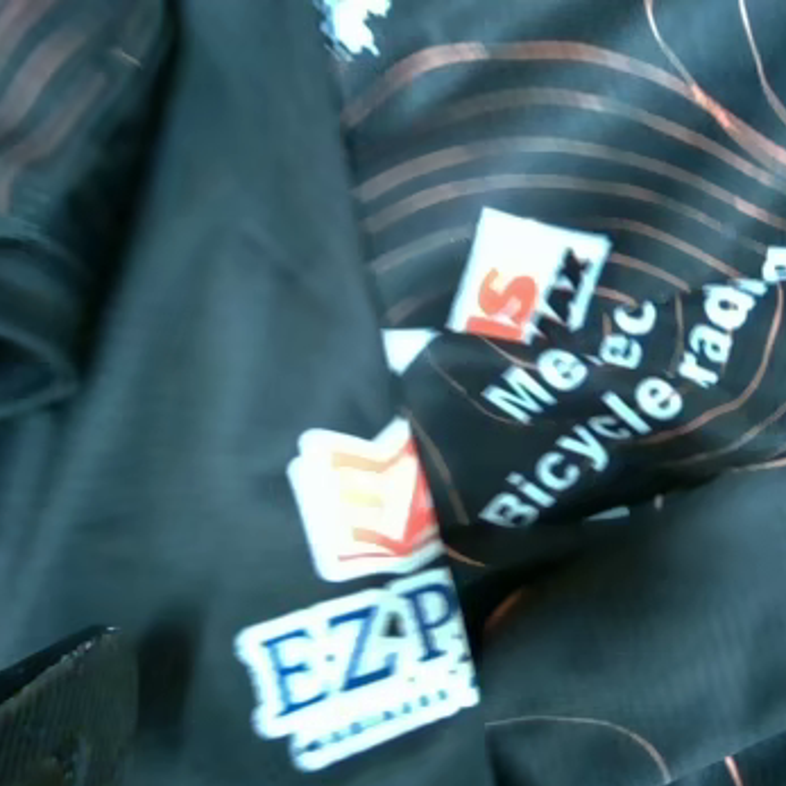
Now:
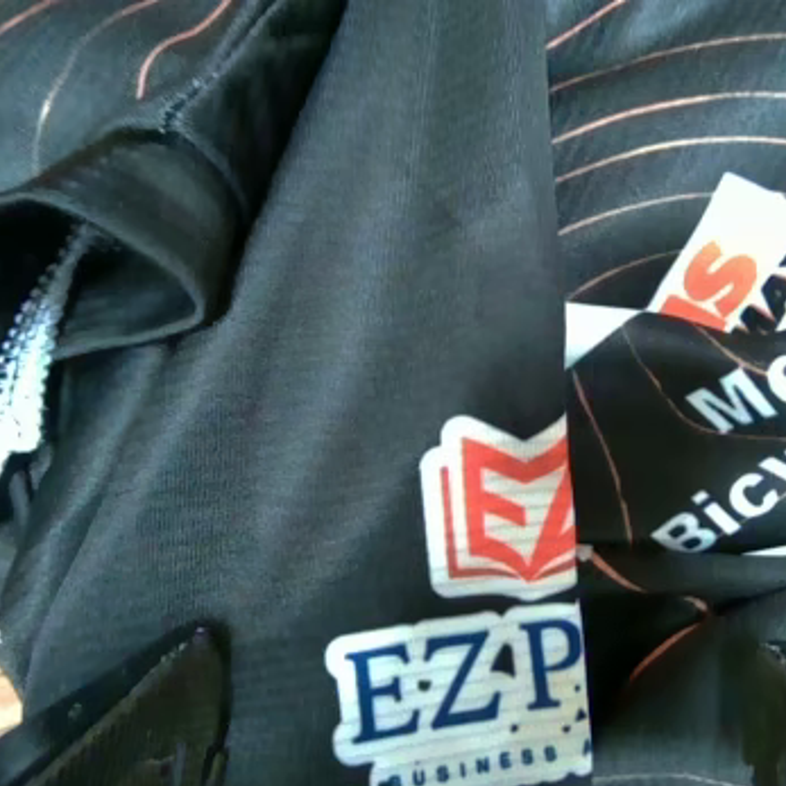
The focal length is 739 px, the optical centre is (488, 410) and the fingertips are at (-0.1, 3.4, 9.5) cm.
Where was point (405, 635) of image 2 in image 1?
[304, 619]
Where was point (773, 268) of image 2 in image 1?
[551, 282]
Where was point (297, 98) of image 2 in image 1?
[131, 191]
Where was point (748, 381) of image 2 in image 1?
[528, 377]
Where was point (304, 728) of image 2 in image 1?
[227, 713]
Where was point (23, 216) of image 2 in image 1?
out of view
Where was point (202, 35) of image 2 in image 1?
[49, 157]
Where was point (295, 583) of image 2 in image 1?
[202, 589]
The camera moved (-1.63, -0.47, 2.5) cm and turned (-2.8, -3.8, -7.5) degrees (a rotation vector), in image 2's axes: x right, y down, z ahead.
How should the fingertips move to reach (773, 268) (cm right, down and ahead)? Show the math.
Match in image 1: (551, 282)
Lens distortion: small
Without the rotation = (551, 282) rotated by (2.8, 3.8, 7.5) degrees = (620, 256)
Shift in x = 620 - 773 = -153 px
Pixels from centre = 620 - 488 = 132 px
Depth = (focal length × move right - pixels from centre × move ahead) / shift = (739 × (-1.63) - 132 × 2.5) / (-153) = (-1204.57 - 330) / (-153) = -1534.57 / (-153) = 10.0 cm
Right of the camera = (x - centre x) × depth / focal length = (773 - 488) × 10.0 / 739 = 3.9 cm
Down from the camera = (y - centre y) × depth / focal length = (268 - 410) × 10.0 / 739 = -1.9 cm
From the fingertips = (right, down, depth) - fingertips = (3.9, -1.9, 10.0) - (-0.1, 3.4, 9.5) = (4.0, -5.3, 0.5) cm
Would closing now pinch that exact spot? no
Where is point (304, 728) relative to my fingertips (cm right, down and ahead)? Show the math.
Match in image 1: (227, 713)
Lens distortion: small
Without the rotation = (227, 713) rotated by (2.8, 3.8, 7.5) degrees = (252, 634)
Shift in y = 634 - 728 = -94 px
Pixels from centre = 634 - 410 = 224 px
Depth = (focal length × move down - pixels from centre × move ahead) / shift = (739 × (-0.47) - 224 × 2.5) / (-94) = (-347.33 - 560) / (-94) = -907.33 / (-94) = 9.7 cm
Right of the camera = (x - centre x) × depth / focal length = (304 - 488) × 9.7 / 739 = -2.4 cm
Down from the camera = (y - centre y) × depth / focal length = (728 - 410) × 9.7 / 739 = 4.2 cm
From the fingertips = (right, down, depth) - fingertips = (-2.4, 4.2, 9.7) - (-0.1, 3.4, 9.5) = (-2.3, 0.8, 0.2) cm
Would closing now pinch that exact spot? maybe
